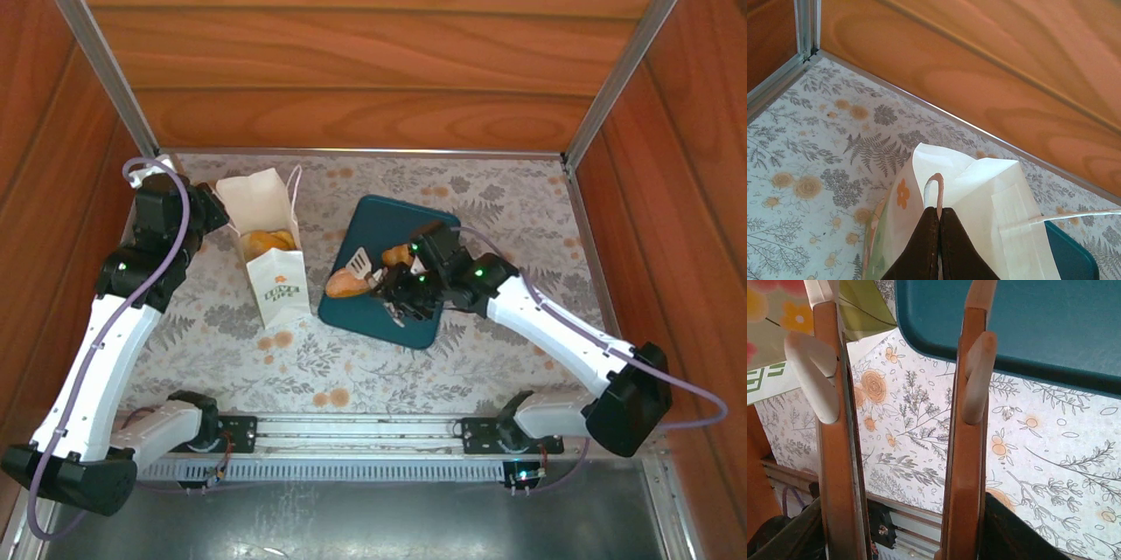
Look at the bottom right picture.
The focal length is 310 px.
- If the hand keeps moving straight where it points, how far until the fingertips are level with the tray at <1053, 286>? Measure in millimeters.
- 134 mm
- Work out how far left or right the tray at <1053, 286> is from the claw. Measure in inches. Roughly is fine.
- Right by 4 in
